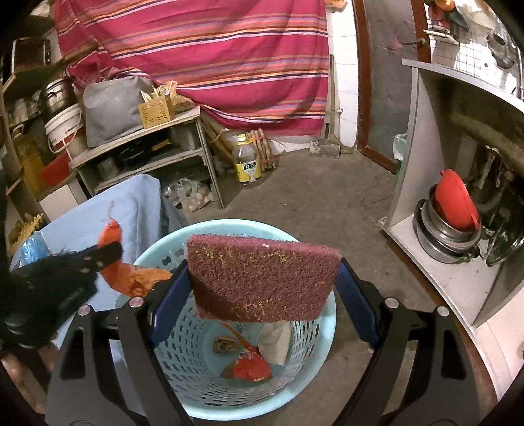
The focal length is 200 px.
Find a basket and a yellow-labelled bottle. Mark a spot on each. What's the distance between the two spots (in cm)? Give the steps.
Basket: at (192, 367), depth ≈ 24.3 cm
Yellow-labelled bottle: at (244, 153), depth ≈ 119.5 cm
Difference across the image ≈ 59.9 cm
Depth difference = 119.5 - 24.3 = 95.2 cm
Total distance = √(difference across the image² + depth difference²) = √(59.9² + 95.2²) = 112.5 cm
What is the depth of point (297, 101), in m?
1.302
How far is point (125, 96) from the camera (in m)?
0.709
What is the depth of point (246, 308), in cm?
11.3
